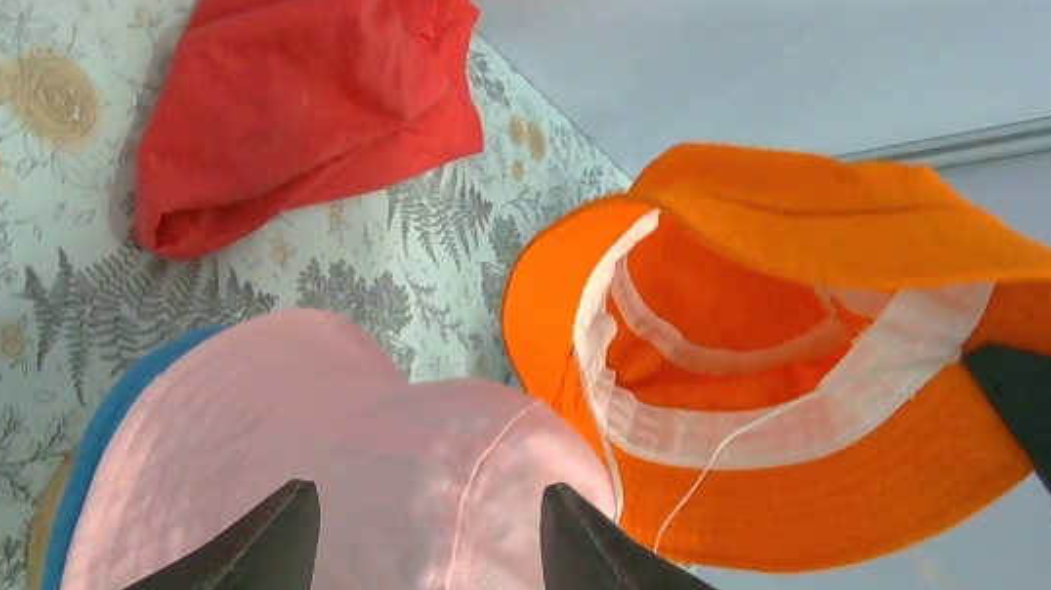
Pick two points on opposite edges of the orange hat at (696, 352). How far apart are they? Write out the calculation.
Actual size ≈ 18.9 cm
Opposite edges: (505, 333), (971, 381)
Apparent size = √((971 - 505)² + (381 - 333)²) = 468 px
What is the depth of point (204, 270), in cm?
43.7
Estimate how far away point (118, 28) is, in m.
0.395
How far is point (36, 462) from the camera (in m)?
0.356
